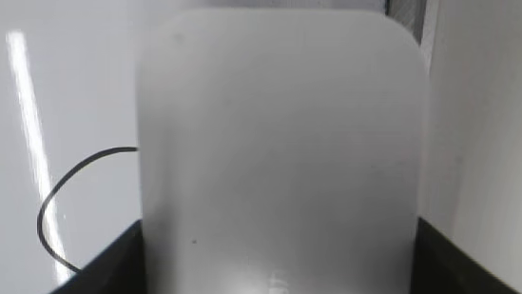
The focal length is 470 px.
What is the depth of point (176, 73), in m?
0.100
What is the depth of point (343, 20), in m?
0.098
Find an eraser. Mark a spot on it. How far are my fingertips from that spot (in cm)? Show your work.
Where the fingertips would meet: at (277, 248), depth ≈ 12.1 cm
Eraser: at (280, 158), depth ≈ 10.1 cm
Ahead = object depth − fingertip depth = 10.1 − 12.1 = -2.0 cm
Right of the fingertips ≈ 0.1 cm
Down from the fingertips ≈ -2.4 cm
Total distance = √(ahead² + right² + down²) = √((-2.0)² + 0.1² + (-2.4)²) = 3.1 cm
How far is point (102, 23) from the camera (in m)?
0.185
